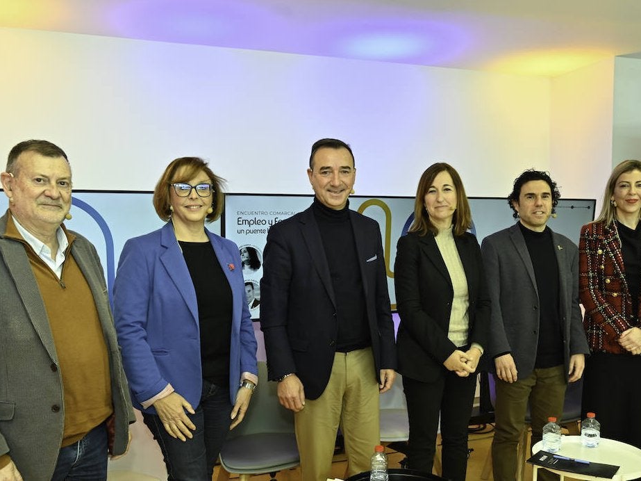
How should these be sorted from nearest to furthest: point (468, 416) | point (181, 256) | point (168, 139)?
1. point (181, 256)
2. point (468, 416)
3. point (168, 139)

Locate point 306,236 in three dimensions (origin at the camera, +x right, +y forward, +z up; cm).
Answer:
(-6, 215, 2)

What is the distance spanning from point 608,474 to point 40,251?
220cm

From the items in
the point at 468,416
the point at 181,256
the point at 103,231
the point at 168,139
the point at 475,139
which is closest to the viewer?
the point at 181,256

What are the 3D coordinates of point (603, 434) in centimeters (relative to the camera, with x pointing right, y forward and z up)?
(148, 273, -101)

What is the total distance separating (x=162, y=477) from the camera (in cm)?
314

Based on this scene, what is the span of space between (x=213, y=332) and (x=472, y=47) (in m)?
2.83

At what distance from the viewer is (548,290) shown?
8.50ft

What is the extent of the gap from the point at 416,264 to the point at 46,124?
246 centimetres

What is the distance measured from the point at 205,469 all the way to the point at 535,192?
6.47 ft

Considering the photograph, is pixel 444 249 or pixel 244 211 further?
pixel 244 211

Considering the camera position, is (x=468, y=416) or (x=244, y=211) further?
(x=244, y=211)

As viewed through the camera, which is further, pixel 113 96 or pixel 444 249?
pixel 113 96

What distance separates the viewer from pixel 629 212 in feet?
8.69

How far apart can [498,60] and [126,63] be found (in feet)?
8.83

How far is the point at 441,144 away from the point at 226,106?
174cm

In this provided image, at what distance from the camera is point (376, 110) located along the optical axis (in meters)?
4.00

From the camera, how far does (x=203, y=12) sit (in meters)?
2.92

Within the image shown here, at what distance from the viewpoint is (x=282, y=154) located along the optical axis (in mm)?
3761

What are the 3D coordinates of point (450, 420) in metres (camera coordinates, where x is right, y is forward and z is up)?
(0.60, 2.39, -0.82)

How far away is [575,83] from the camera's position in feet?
14.0

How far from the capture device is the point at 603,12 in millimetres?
3032

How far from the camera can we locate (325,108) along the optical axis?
3859 mm
